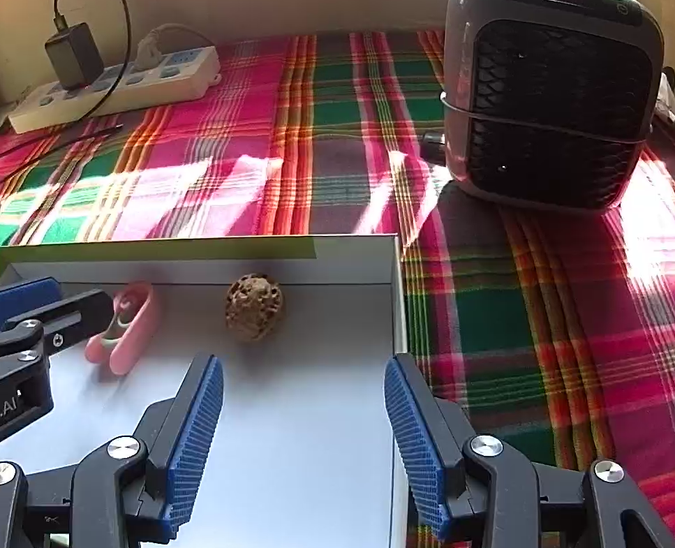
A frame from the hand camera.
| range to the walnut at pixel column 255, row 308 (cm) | 17.9 |
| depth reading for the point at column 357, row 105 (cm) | 32.9 |
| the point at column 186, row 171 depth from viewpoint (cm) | 28.7 |
